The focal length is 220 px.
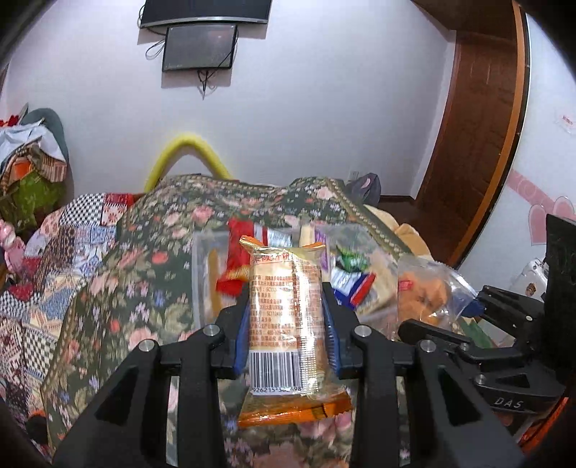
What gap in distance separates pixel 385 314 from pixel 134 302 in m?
0.321

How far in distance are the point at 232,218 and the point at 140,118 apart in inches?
45.12

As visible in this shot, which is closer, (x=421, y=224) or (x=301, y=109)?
(x=301, y=109)

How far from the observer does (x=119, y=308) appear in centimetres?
22.3

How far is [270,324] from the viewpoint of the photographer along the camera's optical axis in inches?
3.75

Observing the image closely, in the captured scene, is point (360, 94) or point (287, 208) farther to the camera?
point (360, 94)

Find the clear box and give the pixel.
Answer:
(203,273)

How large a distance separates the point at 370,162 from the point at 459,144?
3.011ft

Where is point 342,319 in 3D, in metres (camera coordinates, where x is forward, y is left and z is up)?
(0.088, -0.023, -0.037)

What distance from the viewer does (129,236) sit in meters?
0.377

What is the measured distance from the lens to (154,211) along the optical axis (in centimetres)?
44.3

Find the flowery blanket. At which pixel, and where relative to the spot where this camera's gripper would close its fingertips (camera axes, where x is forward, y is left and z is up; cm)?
[143, 281], offset (14.0, 21.4, -3.7)

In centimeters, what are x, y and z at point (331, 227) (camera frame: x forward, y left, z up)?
(33.2, -6.4, 0.7)

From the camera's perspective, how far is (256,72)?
105.2 cm

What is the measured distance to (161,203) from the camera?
46.3 centimetres

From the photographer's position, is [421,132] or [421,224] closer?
[421,132]

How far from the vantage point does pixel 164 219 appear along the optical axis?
1.367ft

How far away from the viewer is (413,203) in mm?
2099

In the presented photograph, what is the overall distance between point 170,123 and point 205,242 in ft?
3.931
